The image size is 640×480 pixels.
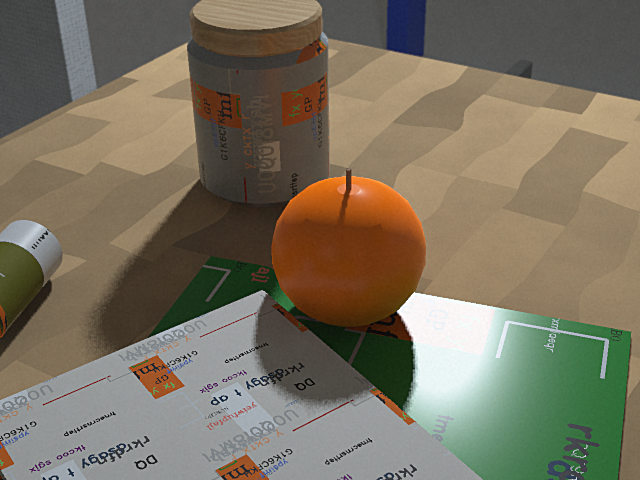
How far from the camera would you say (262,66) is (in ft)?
1.607

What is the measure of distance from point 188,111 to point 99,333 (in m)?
0.248

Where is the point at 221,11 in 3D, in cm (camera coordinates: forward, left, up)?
(50.7, 5.3, 12.4)

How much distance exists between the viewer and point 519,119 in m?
0.634

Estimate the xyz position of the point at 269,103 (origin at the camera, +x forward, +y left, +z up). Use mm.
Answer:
(501, 27, 73)

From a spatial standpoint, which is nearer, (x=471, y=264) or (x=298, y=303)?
(x=298, y=303)

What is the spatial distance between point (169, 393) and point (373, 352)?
0.097 m

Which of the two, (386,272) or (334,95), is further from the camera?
(334,95)

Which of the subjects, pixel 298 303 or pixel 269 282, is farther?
pixel 269 282

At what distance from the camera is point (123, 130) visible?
63.0cm

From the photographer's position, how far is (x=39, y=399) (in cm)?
38.0

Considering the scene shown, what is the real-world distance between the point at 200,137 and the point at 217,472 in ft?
0.784

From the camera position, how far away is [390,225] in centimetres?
40.8

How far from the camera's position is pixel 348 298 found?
0.408 meters

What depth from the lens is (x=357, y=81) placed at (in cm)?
69.3

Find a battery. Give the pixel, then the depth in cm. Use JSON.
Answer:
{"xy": [24, 266], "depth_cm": 44.7}

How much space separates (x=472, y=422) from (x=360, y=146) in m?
0.259

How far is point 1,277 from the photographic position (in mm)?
434
